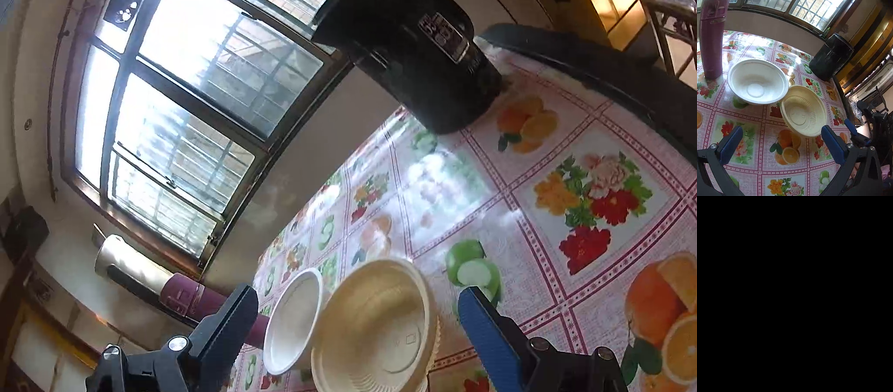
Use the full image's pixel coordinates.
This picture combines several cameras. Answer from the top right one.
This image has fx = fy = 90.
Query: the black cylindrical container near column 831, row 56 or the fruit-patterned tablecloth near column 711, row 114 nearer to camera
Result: The fruit-patterned tablecloth.
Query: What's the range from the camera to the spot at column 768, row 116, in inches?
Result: 8.6 inches.
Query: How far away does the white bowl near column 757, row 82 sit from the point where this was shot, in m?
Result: 0.259 meters.
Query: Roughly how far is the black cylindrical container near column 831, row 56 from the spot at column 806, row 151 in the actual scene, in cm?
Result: 40.5 centimeters.
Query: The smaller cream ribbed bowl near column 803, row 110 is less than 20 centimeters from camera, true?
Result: No.
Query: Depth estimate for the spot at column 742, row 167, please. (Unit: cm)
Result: 12.4 centimeters.
